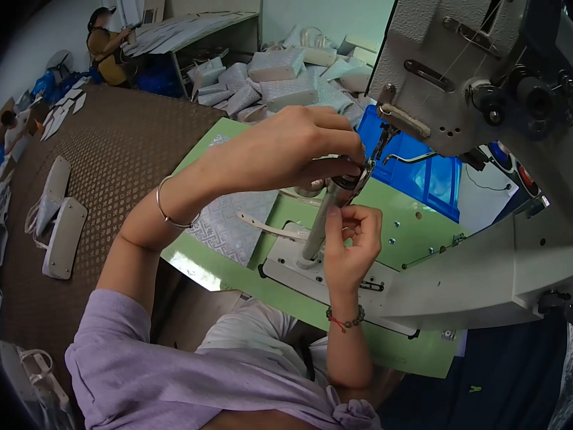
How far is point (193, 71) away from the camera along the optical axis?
1696mm

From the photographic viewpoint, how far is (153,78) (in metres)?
2.024

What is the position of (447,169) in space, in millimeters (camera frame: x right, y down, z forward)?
(718, -204, 781)

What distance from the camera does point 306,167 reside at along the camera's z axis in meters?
0.182

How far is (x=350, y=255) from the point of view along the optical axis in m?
0.246

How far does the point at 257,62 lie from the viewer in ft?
3.957

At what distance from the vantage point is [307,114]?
0.528 ft

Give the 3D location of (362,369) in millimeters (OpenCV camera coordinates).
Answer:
(116, 247, 271)

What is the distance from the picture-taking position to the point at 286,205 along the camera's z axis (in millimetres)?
693

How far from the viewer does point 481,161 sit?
142mm

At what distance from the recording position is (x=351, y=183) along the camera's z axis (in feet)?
0.748

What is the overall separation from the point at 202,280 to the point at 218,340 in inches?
7.39

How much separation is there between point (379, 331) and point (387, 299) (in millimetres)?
106

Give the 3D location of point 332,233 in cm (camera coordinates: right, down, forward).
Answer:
(5.2, 2.1, 24.8)
